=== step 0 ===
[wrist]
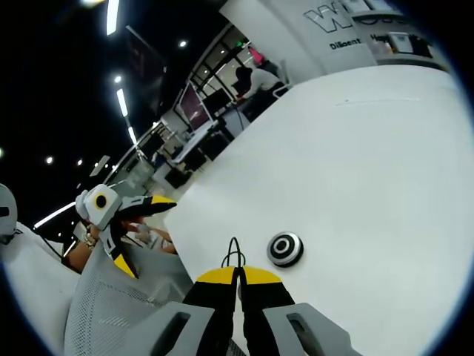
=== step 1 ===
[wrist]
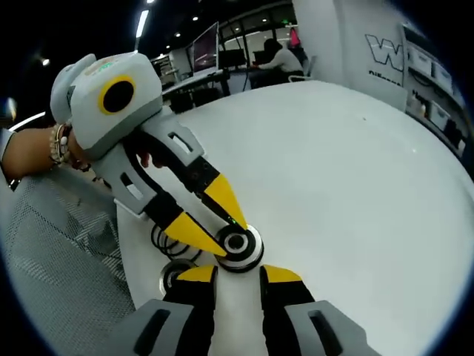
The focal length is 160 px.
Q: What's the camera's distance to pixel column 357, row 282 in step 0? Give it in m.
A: 0.096 meters.
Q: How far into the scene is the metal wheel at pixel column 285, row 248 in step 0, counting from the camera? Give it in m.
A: 0.159 meters.
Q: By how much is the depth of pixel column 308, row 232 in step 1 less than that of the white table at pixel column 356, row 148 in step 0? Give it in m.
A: 0.072 meters.
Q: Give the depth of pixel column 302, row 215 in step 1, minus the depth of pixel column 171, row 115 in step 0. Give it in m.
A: -4.390 meters.
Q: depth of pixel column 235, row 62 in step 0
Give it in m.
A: 2.789 meters.
